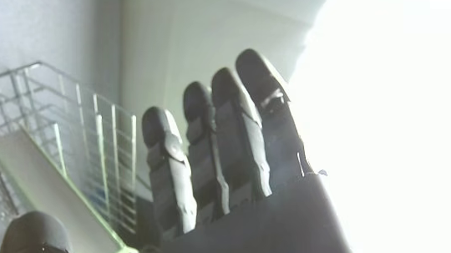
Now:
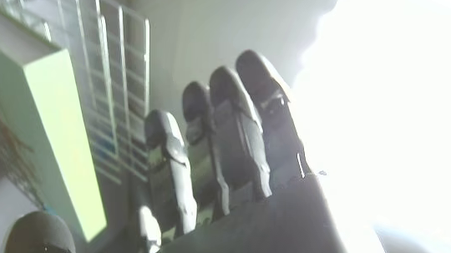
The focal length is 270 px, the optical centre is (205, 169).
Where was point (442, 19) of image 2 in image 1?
[373, 99]
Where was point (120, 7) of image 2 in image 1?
[113, 105]
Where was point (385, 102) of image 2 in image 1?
[338, 161]
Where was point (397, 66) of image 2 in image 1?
[344, 133]
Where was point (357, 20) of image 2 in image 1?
[307, 99]
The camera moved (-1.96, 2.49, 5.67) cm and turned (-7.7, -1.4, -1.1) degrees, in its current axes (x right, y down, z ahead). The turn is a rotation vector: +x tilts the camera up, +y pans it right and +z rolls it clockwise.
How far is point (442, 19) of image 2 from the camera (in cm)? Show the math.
In image 1: (373, 99)
Lens distortion: too large to triangulate
Depth ≈ 28.7 cm
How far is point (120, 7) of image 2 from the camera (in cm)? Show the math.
In image 1: (113, 105)
Lens distortion: small
With the camera's turn undone = (113, 105) rotated by (7.7, 1.4, 1.1) degrees = (118, 64)
Shift in y = 64 - 7 = 57 px
Pixels from centre = 64 - 169 = -105 px
Depth = (focal length × move down - pixels from centre × move ahead) / shift = (270 × 2.49 - (-105) × 5.67) / 57 = (672.3 - (-595.35)) / 57 = 1267.65 / 57 = 22.2 cm
